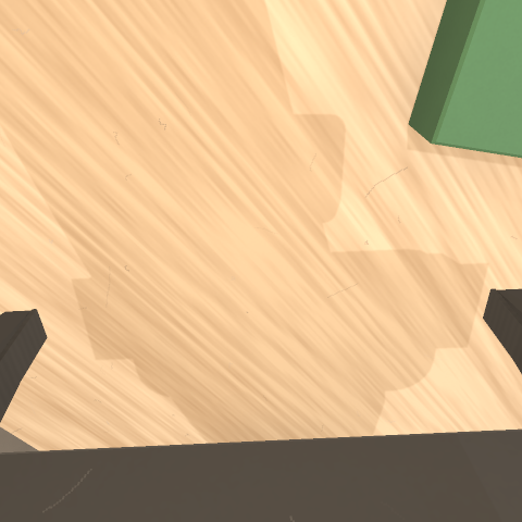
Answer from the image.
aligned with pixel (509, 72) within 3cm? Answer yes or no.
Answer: No
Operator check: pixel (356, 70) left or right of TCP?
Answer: right
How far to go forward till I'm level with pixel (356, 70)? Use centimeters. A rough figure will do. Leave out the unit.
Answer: 5
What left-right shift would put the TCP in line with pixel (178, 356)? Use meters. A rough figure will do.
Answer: left: 0.03
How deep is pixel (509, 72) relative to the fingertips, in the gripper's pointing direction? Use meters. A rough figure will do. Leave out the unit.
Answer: 0.03
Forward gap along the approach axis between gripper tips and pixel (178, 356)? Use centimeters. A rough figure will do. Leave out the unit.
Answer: 5
